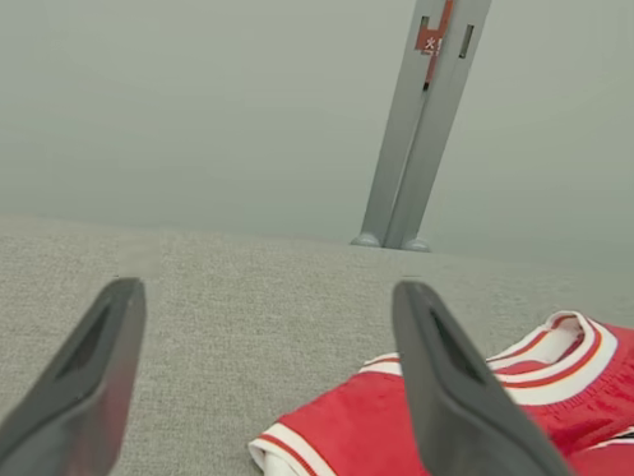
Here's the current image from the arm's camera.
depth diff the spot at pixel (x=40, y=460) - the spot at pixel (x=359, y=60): -62.6 cm
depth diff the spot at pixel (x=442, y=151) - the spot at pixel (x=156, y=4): 12.2 cm
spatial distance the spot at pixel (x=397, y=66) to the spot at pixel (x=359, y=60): 4.4 cm
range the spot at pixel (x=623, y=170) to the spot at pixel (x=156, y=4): 57.6 cm
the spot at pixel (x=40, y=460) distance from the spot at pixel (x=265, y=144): 66.5 cm
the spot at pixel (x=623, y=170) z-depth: 79.8 cm
